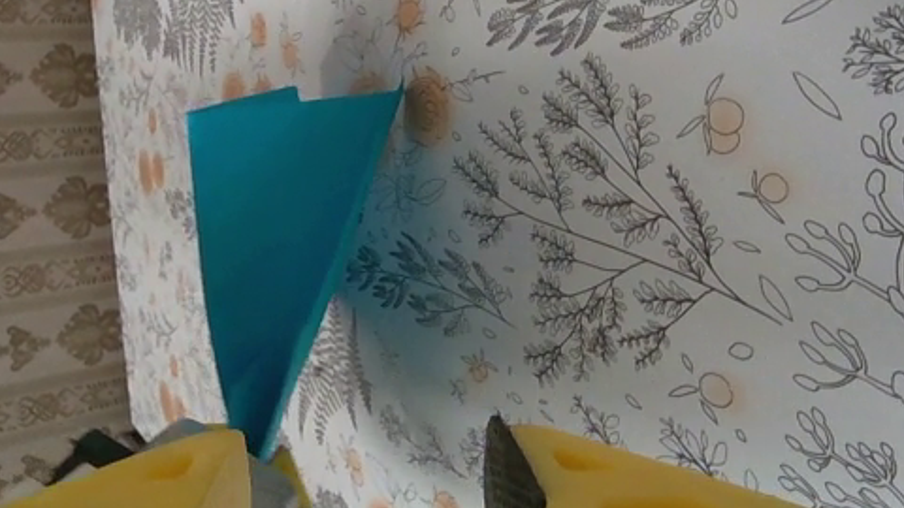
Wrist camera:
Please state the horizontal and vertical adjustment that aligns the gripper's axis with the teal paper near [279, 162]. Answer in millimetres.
33 mm to the left, 45 mm down

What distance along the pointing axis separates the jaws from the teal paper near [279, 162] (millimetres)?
197 mm

